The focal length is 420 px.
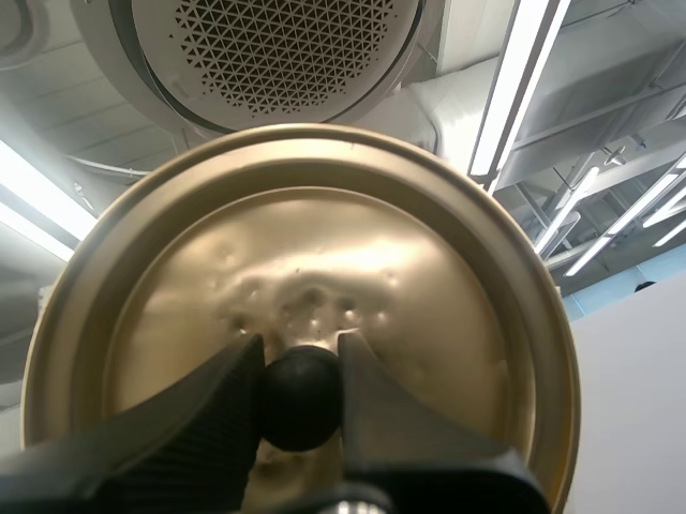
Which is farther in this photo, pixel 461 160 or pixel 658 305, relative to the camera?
pixel 461 160

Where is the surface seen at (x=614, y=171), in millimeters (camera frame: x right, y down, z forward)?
(2384, -759, 3728)

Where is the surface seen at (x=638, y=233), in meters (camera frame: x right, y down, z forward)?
(3.826, -0.290, 5.490)

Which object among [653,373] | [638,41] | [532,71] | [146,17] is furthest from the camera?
[638,41]

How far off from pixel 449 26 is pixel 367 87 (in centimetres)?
94.5

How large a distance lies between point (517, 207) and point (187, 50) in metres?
4.18

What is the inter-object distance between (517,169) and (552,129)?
14.39 inches

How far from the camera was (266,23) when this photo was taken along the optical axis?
1091mm

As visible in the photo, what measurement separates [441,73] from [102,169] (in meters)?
1.86

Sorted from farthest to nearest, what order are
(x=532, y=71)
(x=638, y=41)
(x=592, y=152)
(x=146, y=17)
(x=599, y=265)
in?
(x=599, y=265), (x=592, y=152), (x=638, y=41), (x=532, y=71), (x=146, y=17)

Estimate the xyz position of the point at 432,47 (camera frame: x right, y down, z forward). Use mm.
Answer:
(439, -1117, 2219)

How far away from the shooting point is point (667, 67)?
2.44m

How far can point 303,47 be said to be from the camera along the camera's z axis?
1202mm

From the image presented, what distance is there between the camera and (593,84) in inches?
90.48

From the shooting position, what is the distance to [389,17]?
121.8 cm

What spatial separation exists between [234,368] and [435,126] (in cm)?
222.5

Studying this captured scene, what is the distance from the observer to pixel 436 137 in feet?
7.21

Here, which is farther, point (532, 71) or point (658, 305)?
point (532, 71)

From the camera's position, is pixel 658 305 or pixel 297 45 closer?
pixel 658 305

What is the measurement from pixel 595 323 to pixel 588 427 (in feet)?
0.47

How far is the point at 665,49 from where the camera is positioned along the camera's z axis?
90.03 inches

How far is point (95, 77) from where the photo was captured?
204.1cm

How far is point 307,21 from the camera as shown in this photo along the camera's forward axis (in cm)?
113.4
